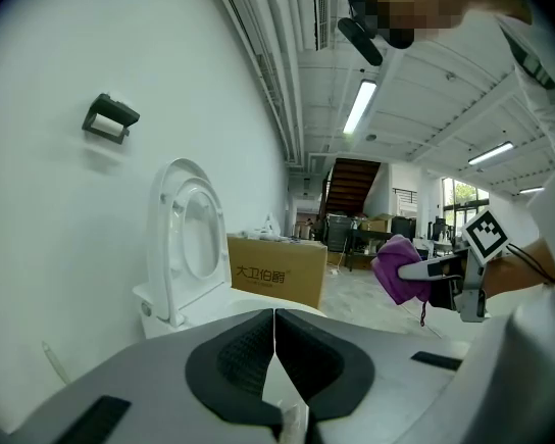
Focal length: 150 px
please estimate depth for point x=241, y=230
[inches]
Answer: Its depth is about 63.6 in.
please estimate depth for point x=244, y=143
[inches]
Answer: Looks like 60.4 in.
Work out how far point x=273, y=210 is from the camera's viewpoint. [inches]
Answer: It's 126.0 in away.
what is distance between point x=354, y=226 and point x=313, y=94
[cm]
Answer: Roughly 269.3 cm.
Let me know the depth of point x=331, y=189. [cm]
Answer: It's 486.0 cm away.
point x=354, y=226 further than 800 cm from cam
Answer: no
